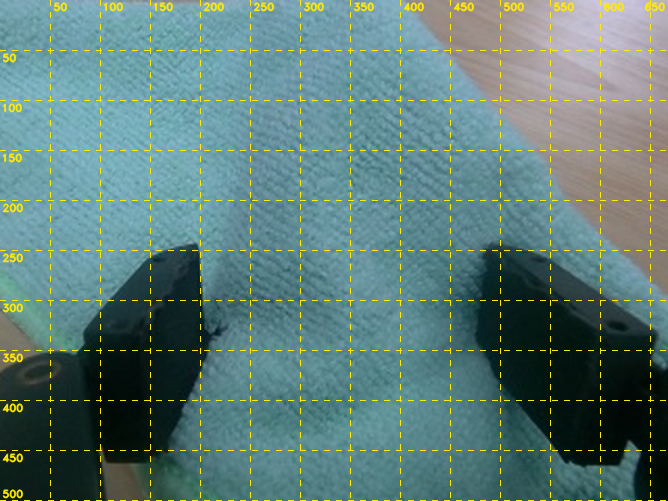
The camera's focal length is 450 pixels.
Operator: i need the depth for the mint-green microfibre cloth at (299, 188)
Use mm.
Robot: The z-distance from the camera to the mint-green microfibre cloth at (299, 188) is 99 millimetres.
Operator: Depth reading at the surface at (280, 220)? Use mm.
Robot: The surface at (280, 220) lies at roughly 97 millimetres from the camera.
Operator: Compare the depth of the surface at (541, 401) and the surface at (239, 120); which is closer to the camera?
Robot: From the camera's viewpoint, the closer of the surface at (541, 401) and the surface at (239, 120) is the surface at (541, 401).
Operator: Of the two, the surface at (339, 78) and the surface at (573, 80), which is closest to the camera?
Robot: Looking at the surface at (339, 78) and the surface at (573, 80), what sits nearer the lens is the surface at (339, 78).
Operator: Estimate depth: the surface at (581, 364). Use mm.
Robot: The range from the camera to the surface at (581, 364) is 69 millimetres.
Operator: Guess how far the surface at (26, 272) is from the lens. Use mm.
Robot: The depth of the surface at (26, 272) is 98 millimetres.
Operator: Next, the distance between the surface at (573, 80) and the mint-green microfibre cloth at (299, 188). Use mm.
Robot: The distance from the surface at (573, 80) to the mint-green microfibre cloth at (299, 188) is 107 millimetres.
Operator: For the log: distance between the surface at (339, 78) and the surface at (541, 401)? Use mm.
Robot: The estimated distance from the surface at (541, 401) to the surface at (339, 78) is 76 millimetres.
